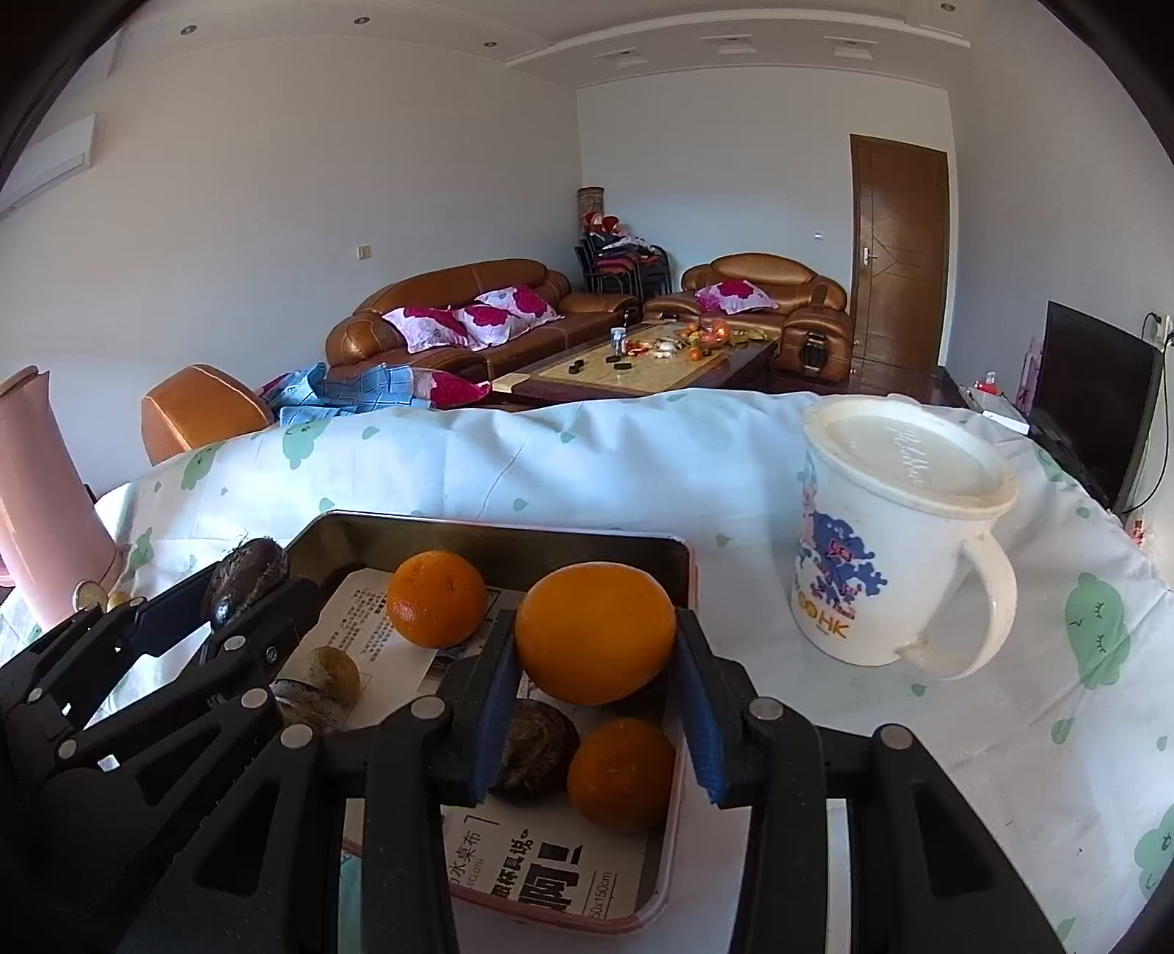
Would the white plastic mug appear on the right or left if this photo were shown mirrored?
Left

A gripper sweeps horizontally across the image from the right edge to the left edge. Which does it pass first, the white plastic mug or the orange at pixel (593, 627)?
The white plastic mug

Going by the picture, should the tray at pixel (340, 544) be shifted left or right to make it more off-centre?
Left

